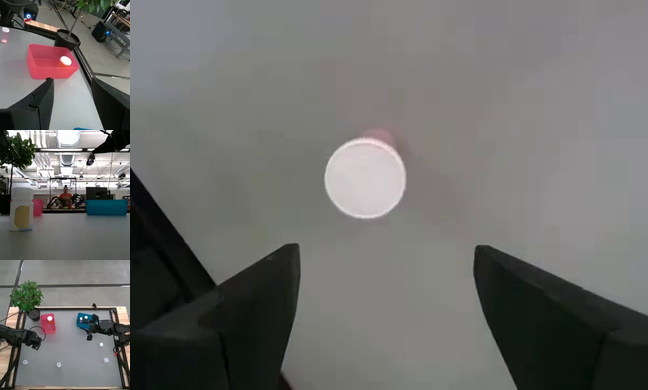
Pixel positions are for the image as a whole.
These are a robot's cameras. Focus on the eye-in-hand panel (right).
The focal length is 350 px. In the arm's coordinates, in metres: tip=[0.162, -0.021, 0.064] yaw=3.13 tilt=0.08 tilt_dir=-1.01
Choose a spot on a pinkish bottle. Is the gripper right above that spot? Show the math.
Pinkish bottle: at (366, 177)
Where the gripper would land: (382, 189)
Offset right in the picture ≈ -0.007 m
Offset up in the picture ≈ 0.021 m
Picture right, in the arm's axes = (cos(yaw), sin(yaw)) = (cos(3.13), sin(3.13)) = (-1.000, 0.012)
Picture up, in the arm's axes = (-sin(yaw), cos(yaw)) = (-0.012, -1.000)
Move = offset right · picture right + offset up · picture up = -0.007 · (-1.000, 0.012) + 0.021 · (-0.012, -1.000) = (0.007, -0.021) m
New position = tip + move = (0.162, -0.021) + (0.007, -0.021) = (0.169, -0.042) m
Length of the move = √(0.007² + (-0.021)²) = 0.022 m
Lined up (within 0.02 m)? 0.022 ≥ 0.02, so no
